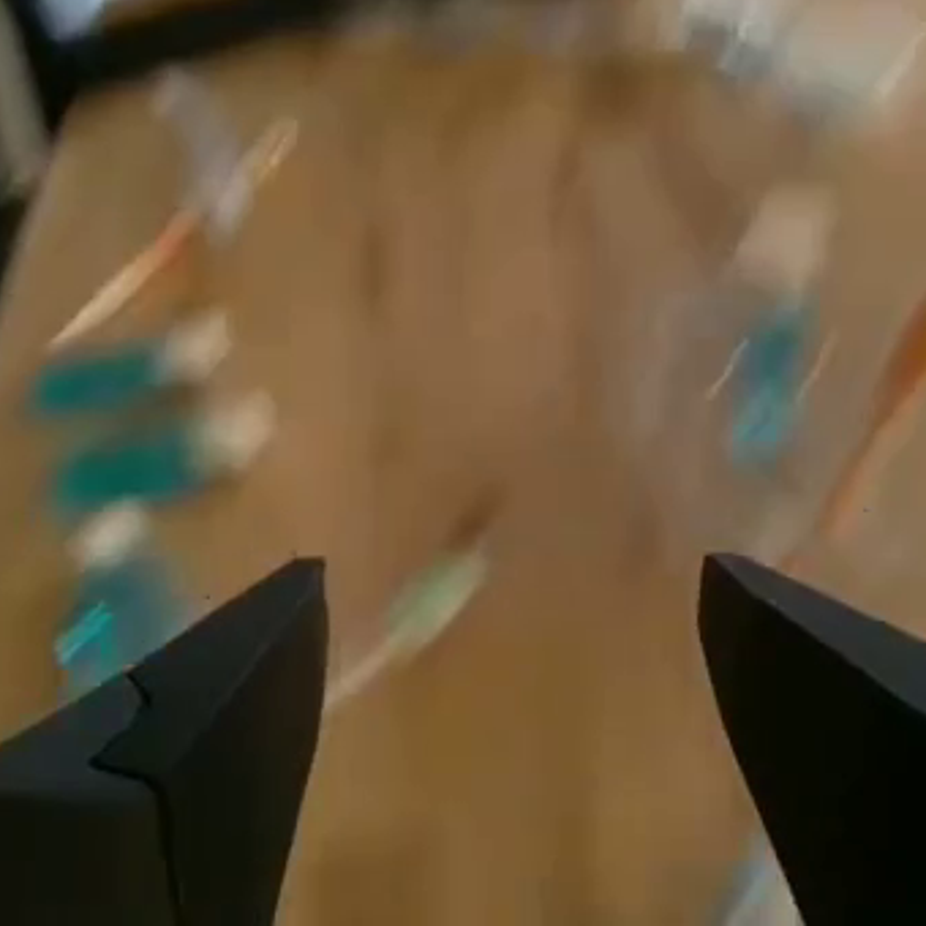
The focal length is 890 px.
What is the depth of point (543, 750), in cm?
27.3
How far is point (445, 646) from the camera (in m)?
0.30
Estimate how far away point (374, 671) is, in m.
0.30
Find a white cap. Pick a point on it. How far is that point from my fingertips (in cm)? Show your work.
Where the fingertips would meet: at (531, 584), depth ≈ 10.9 cm
White cap: at (110, 535), depth ≈ 36.1 cm
Forward = object depth − fingertip depth = 36.1 − 10.9 = 25.2 cm
Right of the fingertips ≈ -14.8 cm
Down from the fingertips ≈ 2.3 cm
Straight-line distance = √(forward² + right² + down²) = √(25.2² + (-14.8)² + 2.3²) = 29.3 cm
